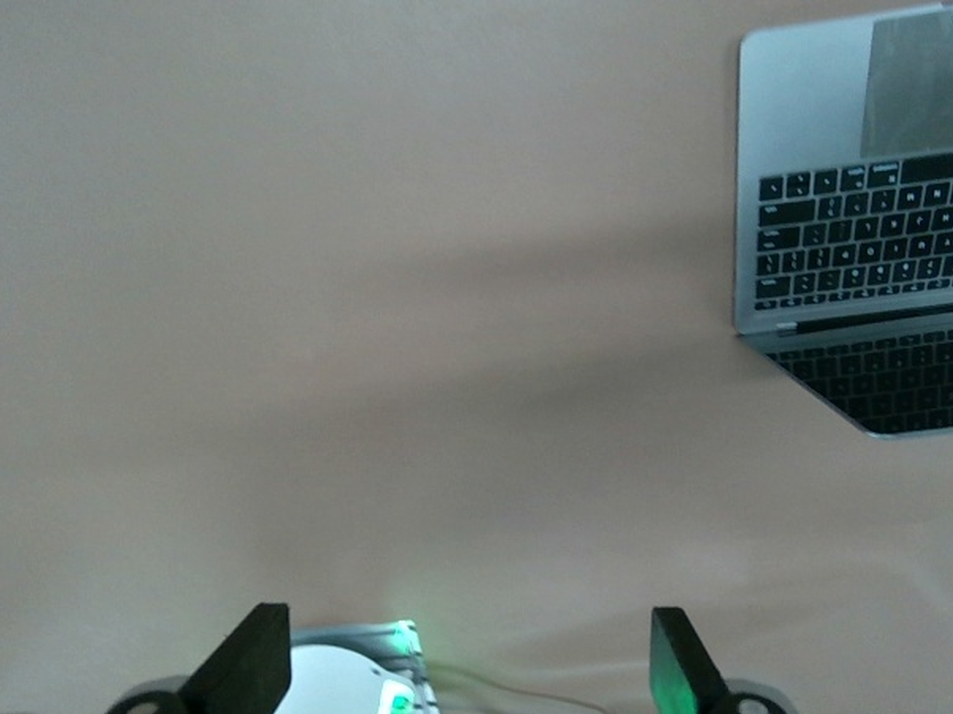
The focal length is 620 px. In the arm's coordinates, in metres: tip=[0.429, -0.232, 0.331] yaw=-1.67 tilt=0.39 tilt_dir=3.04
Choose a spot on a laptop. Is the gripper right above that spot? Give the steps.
Laptop: at (874, 206)
Where the gripper would land: (495, 265)
Error right in the image ≈ 0.274 m
Error up in the image ≈ 0.039 m
Image right, in the arm's axes = (cos(yaw), sin(yaw)) = (cos(-1.67), sin(-1.67)) = (-0.099, -0.995)
Image up, in the arm's axes = (-sin(yaw), cos(yaw)) = (0.995, -0.099)
Move = error right · image right + error up · image up = 0.274 · (-0.099, -0.995) + 0.039 · (0.995, -0.099) = (0.012, -0.276) m
Target = tip + move = (0.429, -0.232) + (0.012, -0.276) = (0.441, -0.508) m
Length of the move = √(0.012² + (-0.276)²) = 0.276 m
Lined up (within 0.02 m)? 0.276 ≥ 0.02, so no
